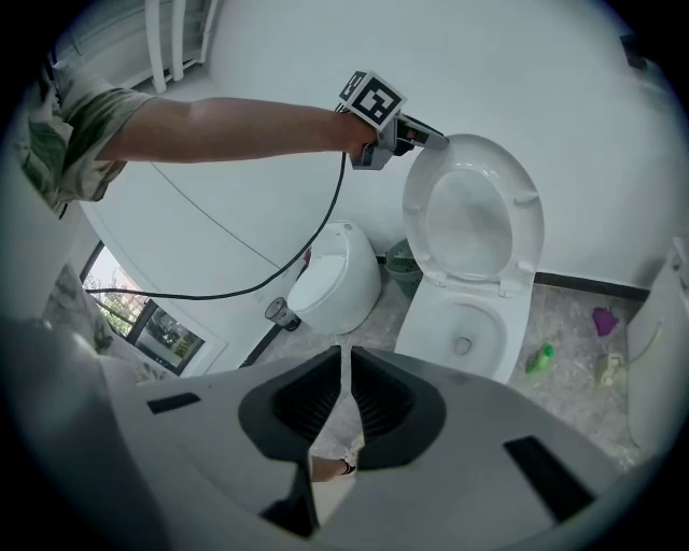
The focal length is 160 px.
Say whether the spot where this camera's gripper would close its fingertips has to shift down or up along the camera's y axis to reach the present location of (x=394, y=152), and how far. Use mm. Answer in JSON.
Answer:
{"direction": "up", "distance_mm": 284}

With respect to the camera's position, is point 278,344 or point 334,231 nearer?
point 334,231

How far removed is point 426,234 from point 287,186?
1498 mm

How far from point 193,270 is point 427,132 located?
1.854 m

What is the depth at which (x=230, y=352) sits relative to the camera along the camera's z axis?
1.441 m

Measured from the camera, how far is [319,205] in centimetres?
148.0

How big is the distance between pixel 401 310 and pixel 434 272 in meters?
0.612

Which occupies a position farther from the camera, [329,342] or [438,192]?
[329,342]

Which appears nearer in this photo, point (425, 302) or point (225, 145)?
point (225, 145)

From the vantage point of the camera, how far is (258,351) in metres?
1.611

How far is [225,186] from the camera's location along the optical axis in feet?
4.139

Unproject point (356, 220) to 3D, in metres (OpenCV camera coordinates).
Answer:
(0.097, -0.410, 1.345)

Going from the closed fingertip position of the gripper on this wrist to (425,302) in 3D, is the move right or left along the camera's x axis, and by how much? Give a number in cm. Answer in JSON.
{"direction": "right", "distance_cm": 32.8}

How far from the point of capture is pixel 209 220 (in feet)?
4.040

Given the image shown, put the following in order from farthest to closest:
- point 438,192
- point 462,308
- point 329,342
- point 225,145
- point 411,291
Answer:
point 329,342 > point 411,291 > point 462,308 > point 438,192 > point 225,145

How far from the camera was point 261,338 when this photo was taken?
1649mm

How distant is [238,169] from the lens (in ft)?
4.242

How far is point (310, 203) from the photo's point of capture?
5.052 ft

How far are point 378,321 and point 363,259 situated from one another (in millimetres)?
477

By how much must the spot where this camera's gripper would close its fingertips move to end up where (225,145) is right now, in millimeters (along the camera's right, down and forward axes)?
(-167, -231, 64)

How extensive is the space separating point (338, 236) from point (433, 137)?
0.925m

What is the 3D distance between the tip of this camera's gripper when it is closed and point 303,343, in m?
1.529

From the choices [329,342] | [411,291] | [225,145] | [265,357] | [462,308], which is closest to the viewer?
[225,145]

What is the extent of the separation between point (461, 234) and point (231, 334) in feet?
6.635

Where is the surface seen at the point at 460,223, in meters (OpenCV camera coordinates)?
(0.363, -0.142, 0.443)

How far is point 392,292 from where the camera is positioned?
1.289 metres

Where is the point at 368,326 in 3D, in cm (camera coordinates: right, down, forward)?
(17.8, 44.6, 119.4)
